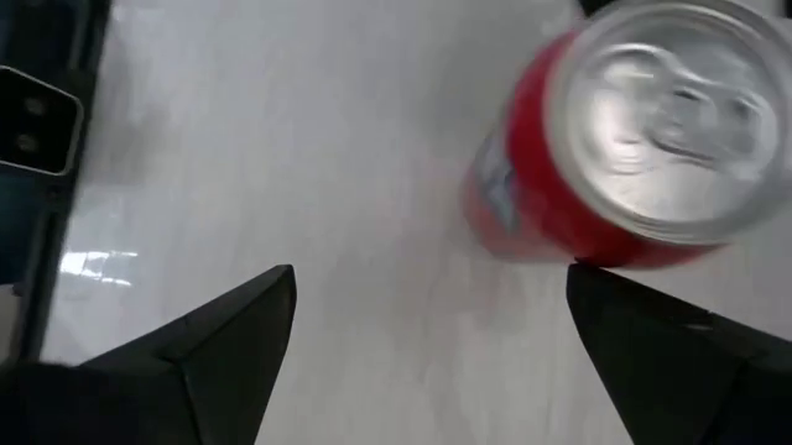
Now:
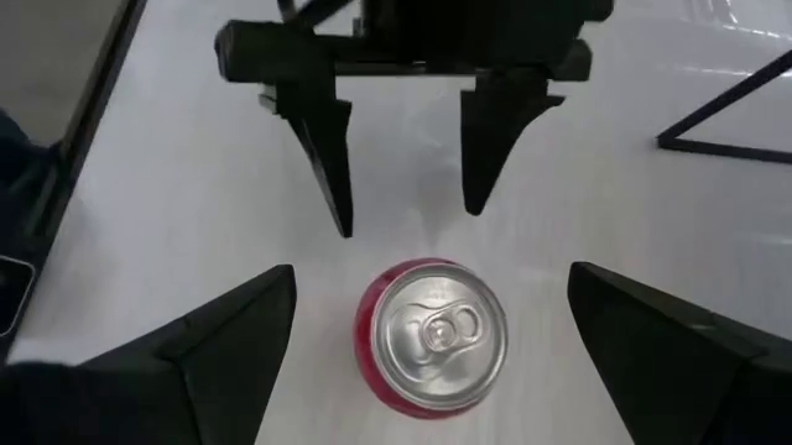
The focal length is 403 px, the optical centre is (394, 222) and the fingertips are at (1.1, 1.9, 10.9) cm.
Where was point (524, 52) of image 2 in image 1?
out of view
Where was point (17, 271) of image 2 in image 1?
[60, 99]
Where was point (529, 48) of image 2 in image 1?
out of view
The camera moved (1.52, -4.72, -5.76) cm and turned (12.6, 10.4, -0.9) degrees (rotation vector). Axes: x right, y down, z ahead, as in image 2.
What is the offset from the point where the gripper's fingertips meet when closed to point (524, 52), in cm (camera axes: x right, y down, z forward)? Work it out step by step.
Same point in image 1: out of view, so can't triangulate
Estimated depth ≈ 13.8 cm
Right of the camera = (x - centre x) * depth / focal length = (524 - 394) * 13.8 / 403 = 4.5 cm
Down from the camera = (y - centre y) * depth / focal length = (52 - 222) * 13.8 / 403 = -5.8 cm
From the fingertips = (right, down, depth) - fingertips = (4.5, -5.8, 13.8) - (1.1, 1.9, 10.9) = (3.4, -7.7, 2.9) cm
Would the fingertips close on that exact spot? no
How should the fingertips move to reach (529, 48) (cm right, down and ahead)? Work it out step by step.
Same point in image 1: out of view, so can't triangulate
Estimated depth ≈ 13.7 cm
Right of the camera = (x - centre x) * depth / focal length = (529 - 394) * 13.7 / 403 = 4.6 cm
Down from the camera = (y - centre y) * depth / focal length = (48 - 222) * 13.7 / 403 = -5.9 cm
From the fingertips = (right, down, depth) - fingertips = (4.6, -5.9, 13.7) - (1.1, 1.9, 10.9) = (3.5, -7.8, 2.8) cm
Would the fingertips close on that exact spot? no
